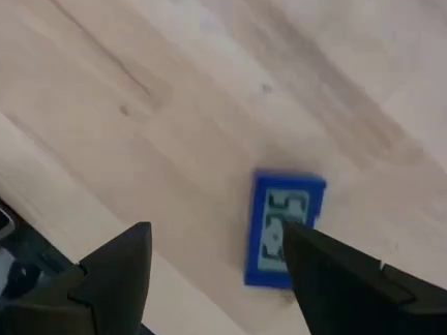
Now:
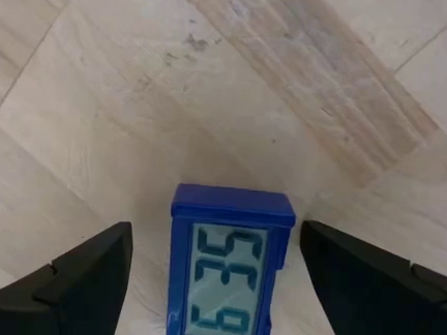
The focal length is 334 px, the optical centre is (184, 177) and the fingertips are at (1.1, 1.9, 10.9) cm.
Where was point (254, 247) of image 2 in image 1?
[301, 204]
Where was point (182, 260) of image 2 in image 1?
[259, 212]
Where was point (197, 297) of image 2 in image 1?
[266, 238]
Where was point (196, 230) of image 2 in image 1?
[267, 194]
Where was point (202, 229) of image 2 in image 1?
[270, 193]
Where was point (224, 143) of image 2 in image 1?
[282, 143]
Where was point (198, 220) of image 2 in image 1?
[269, 188]
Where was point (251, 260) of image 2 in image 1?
[299, 212]
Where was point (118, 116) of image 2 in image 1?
[221, 128]
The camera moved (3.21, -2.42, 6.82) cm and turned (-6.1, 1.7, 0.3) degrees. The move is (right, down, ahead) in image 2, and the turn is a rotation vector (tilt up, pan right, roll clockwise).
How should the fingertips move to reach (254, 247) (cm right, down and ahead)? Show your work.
In image 1: (301, 204)
Lens distortion: small
Corrected for the turn = (301, 204) rotated by (6.1, -1.7, -0.3) degrees = (290, 168)
Disparity in y = 168 - 247 = -79 px
Pixels from centre = 168 - 177 = -9 px
Depth = (focal length * move down - pixels from centre * move ahead) / disparity = (334 * (-2.42) - (-9) * 6.82) / (-79) = (-808.28 - (-61.38)) / (-79) = -746.9 / (-79) = 9.5 cm
Right of the camera = (x - centre x) * depth / focal length = (254 - 184) * 9.5 / 334 = 2.0 cm
Down from the camera = (y - centre y) * depth / focal length = (247 - 177) * 9.5 / 334 = 2.0 cm
Offset = (right, down, depth) - fingertips = (2.0, 2.0, 9.5) - (1.1, 1.9, 10.9) = (0.9, 0.1, -1.4) cm
Is that point where the fingertips would close? yes
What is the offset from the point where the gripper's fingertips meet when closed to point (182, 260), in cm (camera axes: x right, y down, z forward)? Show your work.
In image 1: (259, 212)
Lens distortion: small
Corrected for the turn = (259, 212) rotated by (6.1, -1.7, -0.3) degrees = (248, 176)
Disparity in y = 176 - 260 = -84 px
Pixels from centre = 176 - 177 = -1 px
Depth = (focal length * move down - pixels from centre * move ahead) / disparity = (334 * (-2.42) - (-1) * 6.82) / (-84) = (-808.28 - (-6.82)) / (-84) = -801.46 / (-84) = 9.5 cm
Right of the camera = (x - centre x) * depth / focal length = (182 - 184) * 9.5 / 334 = -0.1 cm
Down from the camera = (y - centre y) * depth / focal length = (260 - 177) * 9.5 / 334 = 2.4 cm
Offset = (right, down, depth) - fingertips = (-0.1, 2.4, 9.5) - (1.1, 1.9, 10.9) = (-1.2, 0.5, -1.4) cm
Is that point where the fingertips would close? yes
